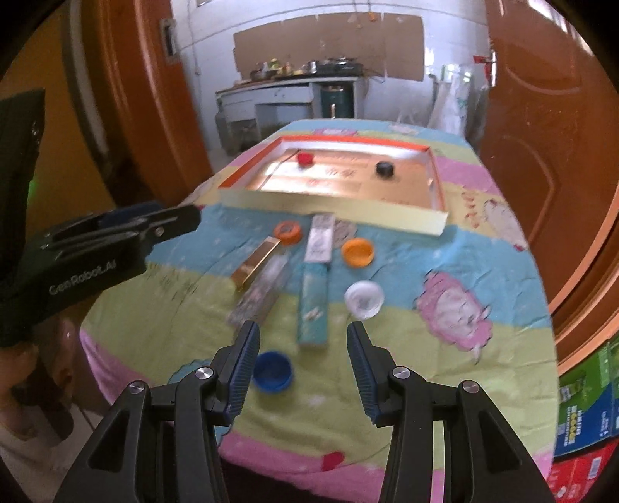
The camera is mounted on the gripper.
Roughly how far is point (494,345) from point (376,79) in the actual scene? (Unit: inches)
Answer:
~85.0 in
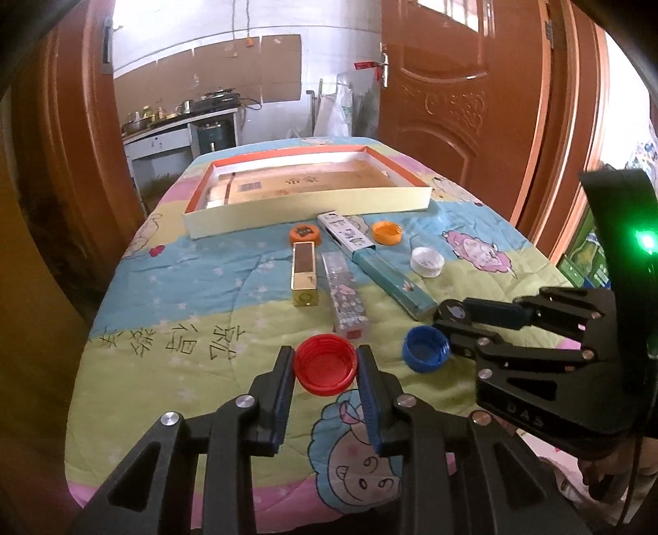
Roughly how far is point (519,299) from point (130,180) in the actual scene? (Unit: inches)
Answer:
~18.3 in
